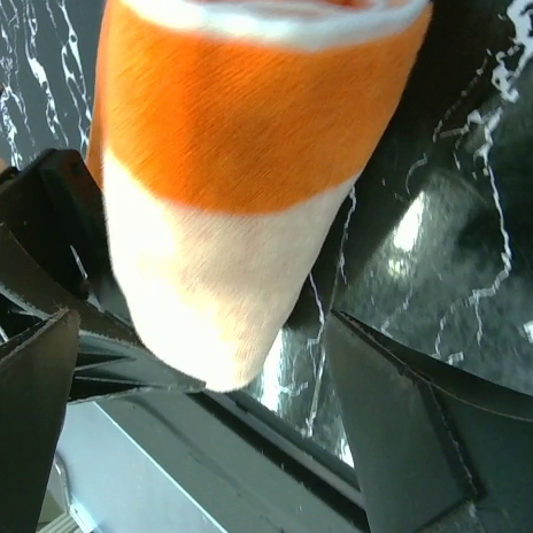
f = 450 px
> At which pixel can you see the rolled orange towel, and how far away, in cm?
<237, 200>, 13 centimeters
